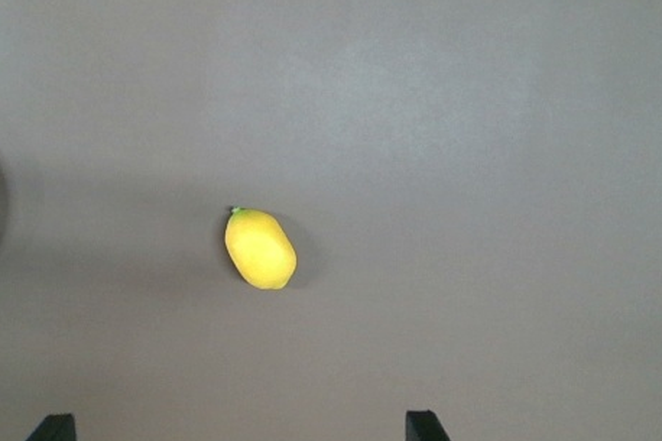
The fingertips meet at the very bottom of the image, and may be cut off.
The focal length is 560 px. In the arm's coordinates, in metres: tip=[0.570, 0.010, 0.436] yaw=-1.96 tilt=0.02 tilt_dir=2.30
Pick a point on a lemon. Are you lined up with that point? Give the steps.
Lemon: pixel (262, 250)
Going straight down, the gripper lands at: (267, 226)
Offset right in the picture ≈ -0.005 m
Offset up in the picture ≈ -0.023 m
Picture right, in the arm's axes = (cos(yaw), sin(yaw)) = (cos(-1.96), sin(-1.96)) = (-0.379, -0.925)
Picture up, in the arm's axes = (-sin(yaw), cos(yaw)) = (0.925, -0.379)
Move = offset right × picture right + offset up × picture up = -0.005 × (-0.379, -0.925) + (-0.023) × (0.925, -0.379) = (-0.019, 0.013) m
Target = tip + move = (0.570, 0.010) + (-0.019, 0.013) = (0.551, 0.023) m
Length of the move = √((-0.019)² + 0.013²) = 0.023 m
Lined up (within 0.02 m)? 0.023 ≥ 0.02, so no
